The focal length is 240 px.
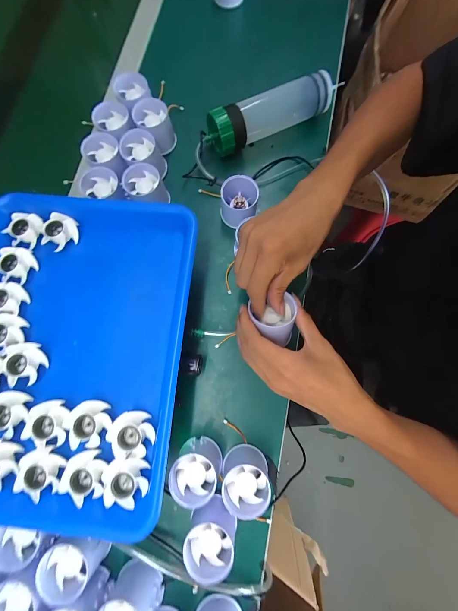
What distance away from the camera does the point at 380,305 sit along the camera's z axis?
43.4cm

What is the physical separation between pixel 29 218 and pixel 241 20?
615 millimetres

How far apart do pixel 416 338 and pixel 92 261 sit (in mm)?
500

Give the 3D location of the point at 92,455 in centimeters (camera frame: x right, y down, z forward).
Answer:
(-13.7, 15.1, 25.1)

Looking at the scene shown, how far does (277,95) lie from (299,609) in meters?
0.977

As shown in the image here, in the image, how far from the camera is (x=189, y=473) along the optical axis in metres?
0.278

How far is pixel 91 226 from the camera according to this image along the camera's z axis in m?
0.297

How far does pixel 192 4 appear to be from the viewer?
1.490ft

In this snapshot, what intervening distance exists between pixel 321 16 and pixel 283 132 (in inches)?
21.28

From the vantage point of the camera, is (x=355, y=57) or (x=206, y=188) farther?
(x=355, y=57)

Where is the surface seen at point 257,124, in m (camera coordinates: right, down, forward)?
(0.045, -0.283, 0.376)

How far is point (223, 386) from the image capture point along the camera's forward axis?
331mm

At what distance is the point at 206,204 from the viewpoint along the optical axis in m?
0.385

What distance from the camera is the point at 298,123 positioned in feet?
1.285

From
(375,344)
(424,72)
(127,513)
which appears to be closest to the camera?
(127,513)

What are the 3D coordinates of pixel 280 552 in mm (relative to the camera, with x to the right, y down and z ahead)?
(130, 613, 614)

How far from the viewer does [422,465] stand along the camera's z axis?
24.1 cm

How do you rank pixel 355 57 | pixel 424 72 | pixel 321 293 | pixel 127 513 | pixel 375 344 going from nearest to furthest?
pixel 127 513 → pixel 424 72 → pixel 375 344 → pixel 321 293 → pixel 355 57

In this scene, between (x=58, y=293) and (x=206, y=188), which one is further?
(x=206, y=188)

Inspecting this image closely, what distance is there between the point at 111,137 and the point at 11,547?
1.670 ft

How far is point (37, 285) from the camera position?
29.6 centimetres

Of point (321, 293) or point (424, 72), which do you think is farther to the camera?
point (321, 293)

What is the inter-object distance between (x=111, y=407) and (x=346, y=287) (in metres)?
0.433
